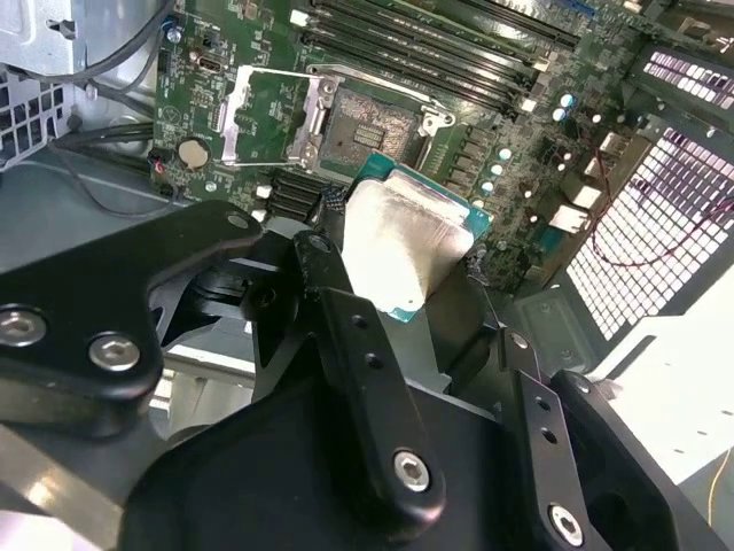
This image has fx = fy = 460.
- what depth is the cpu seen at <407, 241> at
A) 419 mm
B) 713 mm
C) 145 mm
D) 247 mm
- C)
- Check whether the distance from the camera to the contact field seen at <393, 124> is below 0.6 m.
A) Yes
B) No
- A)
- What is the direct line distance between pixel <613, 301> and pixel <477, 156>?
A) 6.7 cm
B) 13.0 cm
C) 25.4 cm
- B)
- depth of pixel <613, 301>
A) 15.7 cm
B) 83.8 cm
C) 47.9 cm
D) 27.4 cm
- D)
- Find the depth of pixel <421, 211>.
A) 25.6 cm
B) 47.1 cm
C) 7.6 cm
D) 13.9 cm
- D)
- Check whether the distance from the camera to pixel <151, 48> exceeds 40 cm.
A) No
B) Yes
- A)
